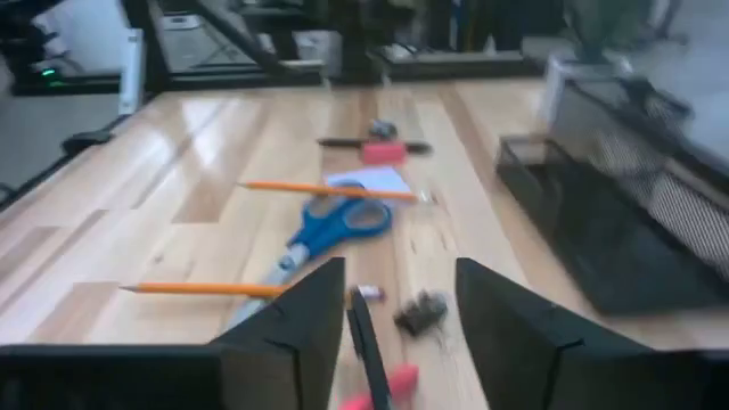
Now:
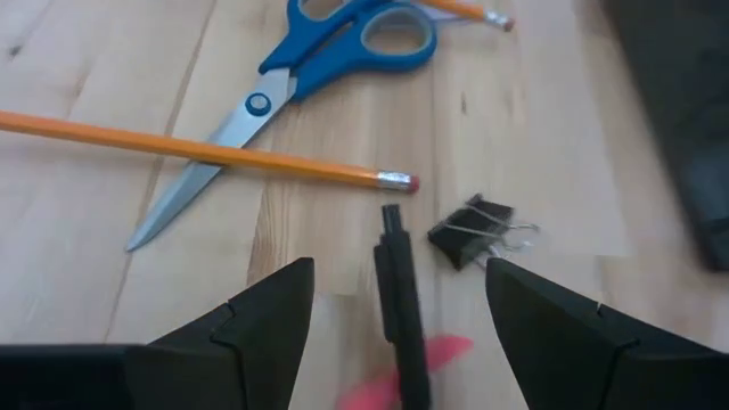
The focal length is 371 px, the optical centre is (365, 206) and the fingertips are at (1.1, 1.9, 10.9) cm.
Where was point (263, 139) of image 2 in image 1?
[290, 282]
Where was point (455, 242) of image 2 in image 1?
[411, 320]
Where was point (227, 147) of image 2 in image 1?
[269, 286]
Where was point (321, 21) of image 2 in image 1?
[321, 217]
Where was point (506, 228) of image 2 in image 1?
[443, 309]
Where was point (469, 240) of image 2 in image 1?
[418, 316]
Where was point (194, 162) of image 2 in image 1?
[250, 297]
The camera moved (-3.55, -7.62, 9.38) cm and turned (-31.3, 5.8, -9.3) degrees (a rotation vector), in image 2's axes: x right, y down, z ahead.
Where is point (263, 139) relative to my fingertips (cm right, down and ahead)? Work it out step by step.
In image 1: (290, 282)
Lens distortion: small
Without the rotation = (290, 282) rotated by (31.3, -5.8, 9.3) degrees = (250, 55)
Disparity in y = 55 - 139 = -84 px
Pixels from centre = 55 - 206 = -151 px
Depth = (focal length * move down - pixels from centre * move ahead) / disparity = (371 * (-7.62) - (-151) * 9.38) / (-84) = (-2827.02 - (-1416.38)) / (-84) = -1410.64 / (-84) = 16.8 cm
Right of the camera = (x - centre x) * depth / focal length = (263 - 365) * 16.8 / 371 = -4.6 cm
Down from the camera = (y - centre y) * depth / focal length = (139 - 206) * 16.8 / 371 = -3.0 cm
Offset = (right, down, depth) - fingertips = (-4.6, -3.0, 16.8) - (1.1, 1.9, 10.9) = (-5.7, -4.9, 5.9) cm
Is that point where the fingertips would close? no
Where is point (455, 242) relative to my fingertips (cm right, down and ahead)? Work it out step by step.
In image 1: (411, 320)
Lens distortion: small
Without the rotation = (411, 320) rotated by (31.3, -5.8, 9.3) degrees = (370, 115)
Disparity in y = 115 - 242 = -127 px
Pixels from centre = 115 - 206 = -91 px
Depth = (focal length * move down - pixels from centre * move ahead) / disparity = (371 * (-7.62) - (-91) * 9.38) / (-127) = (-2827.02 - (-853.58)) / (-127) = -1973.44 / (-127) = 15.5 cm
Right of the camera = (x - centre x) * depth / focal length = (455 - 365) * 15.5 / 371 = 3.8 cm
Down from the camera = (y - centre y) * depth / focal length = (242 - 206) * 15.5 / 371 = 1.5 cm
Offset = (right, down, depth) - fingertips = (3.8, 1.5, 15.5) - (1.1, 1.9, 10.9) = (2.7, -0.4, 4.6) cm
Is that point where the fingertips would close? no
